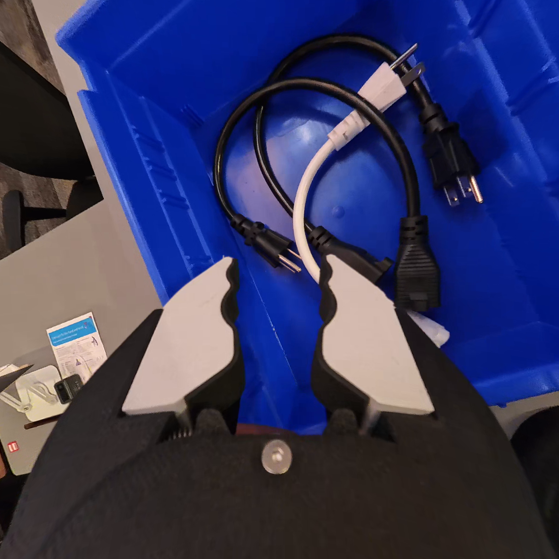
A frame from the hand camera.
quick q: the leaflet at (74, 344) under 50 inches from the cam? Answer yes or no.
yes
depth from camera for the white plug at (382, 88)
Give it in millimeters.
roughly 169 millimeters
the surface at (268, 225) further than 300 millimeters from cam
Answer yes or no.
no
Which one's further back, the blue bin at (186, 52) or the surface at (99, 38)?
the blue bin at (186, 52)
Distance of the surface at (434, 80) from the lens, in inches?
roughly 6.9 inches
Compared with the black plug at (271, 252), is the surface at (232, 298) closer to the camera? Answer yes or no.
yes
